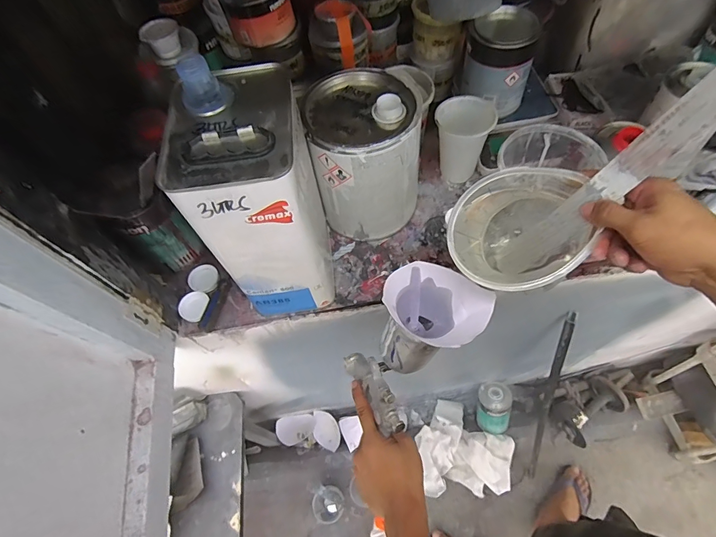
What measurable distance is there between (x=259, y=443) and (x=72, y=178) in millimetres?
1084

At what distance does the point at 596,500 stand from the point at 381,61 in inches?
54.73

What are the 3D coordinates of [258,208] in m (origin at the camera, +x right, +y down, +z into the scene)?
(-0.093, -0.056, 0.376)

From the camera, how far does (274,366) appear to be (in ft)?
2.654

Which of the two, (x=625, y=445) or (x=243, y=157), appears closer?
(x=243, y=157)

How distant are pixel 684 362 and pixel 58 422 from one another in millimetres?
1470

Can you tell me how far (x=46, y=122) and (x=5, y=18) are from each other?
10.5cm

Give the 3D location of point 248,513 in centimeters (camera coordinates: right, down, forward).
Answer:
(-34.7, 77.9, 126.8)

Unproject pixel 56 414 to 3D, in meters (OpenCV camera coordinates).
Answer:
(-0.282, 0.136, 0.377)

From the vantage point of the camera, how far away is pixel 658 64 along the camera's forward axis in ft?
2.280

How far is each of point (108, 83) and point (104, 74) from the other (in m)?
0.013

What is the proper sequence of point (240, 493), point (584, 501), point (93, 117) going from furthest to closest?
point (584, 501), point (240, 493), point (93, 117)

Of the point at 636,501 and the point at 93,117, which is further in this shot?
the point at 636,501

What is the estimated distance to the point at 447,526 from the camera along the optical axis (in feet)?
4.088

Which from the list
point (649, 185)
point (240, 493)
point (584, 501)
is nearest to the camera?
point (649, 185)

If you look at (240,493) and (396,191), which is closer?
(396,191)

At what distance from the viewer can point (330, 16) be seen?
23.36 inches

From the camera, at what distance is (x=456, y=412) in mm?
1381

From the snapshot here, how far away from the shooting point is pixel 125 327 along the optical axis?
1.535ft

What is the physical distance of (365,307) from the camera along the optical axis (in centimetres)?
59.9

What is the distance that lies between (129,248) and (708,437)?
61.43 inches

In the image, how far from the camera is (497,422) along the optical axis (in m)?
1.259

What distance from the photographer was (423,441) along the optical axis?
1296 mm
